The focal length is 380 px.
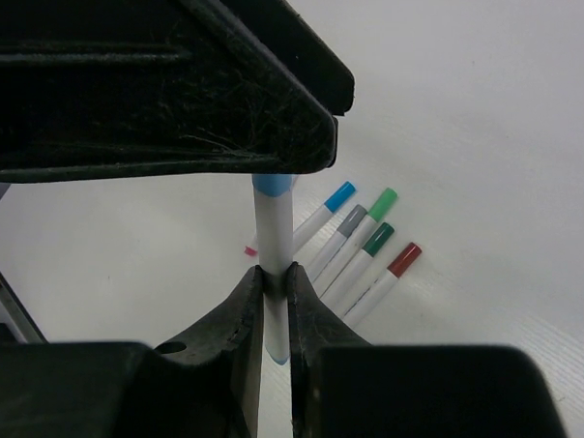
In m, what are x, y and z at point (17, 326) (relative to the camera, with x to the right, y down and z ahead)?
(-0.330, 0.129, 0.452)

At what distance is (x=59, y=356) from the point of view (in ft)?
0.11

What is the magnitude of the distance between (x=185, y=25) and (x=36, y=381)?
0.07m

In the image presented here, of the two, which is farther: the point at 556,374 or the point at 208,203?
the point at 208,203

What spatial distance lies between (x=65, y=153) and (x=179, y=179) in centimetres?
35.1

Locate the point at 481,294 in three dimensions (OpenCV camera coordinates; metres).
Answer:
(0.143, 0.057, 0.286)

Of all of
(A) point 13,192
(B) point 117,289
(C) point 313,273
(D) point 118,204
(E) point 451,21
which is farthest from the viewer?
(A) point 13,192

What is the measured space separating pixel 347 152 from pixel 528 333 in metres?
0.21

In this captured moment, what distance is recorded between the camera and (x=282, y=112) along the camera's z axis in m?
0.08

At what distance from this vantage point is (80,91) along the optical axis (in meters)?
0.08

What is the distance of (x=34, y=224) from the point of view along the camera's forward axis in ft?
1.62

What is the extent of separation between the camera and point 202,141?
0.275 feet

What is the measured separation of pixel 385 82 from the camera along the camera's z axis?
36.5 centimetres

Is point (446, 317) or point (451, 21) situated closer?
point (446, 317)

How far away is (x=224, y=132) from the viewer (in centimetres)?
8.2

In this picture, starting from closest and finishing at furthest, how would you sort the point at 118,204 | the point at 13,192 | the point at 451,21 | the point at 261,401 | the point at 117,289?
the point at 261,401 → the point at 451,21 → the point at 117,289 → the point at 118,204 → the point at 13,192

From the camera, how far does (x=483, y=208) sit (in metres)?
0.30

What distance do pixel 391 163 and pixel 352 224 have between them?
0.07 meters

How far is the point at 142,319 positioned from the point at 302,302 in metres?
0.34

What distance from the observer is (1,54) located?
0.252ft

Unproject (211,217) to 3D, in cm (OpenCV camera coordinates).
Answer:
(-8.3, -0.2, 39.5)

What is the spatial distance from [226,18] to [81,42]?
1.18 inches

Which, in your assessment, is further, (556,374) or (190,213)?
(190,213)
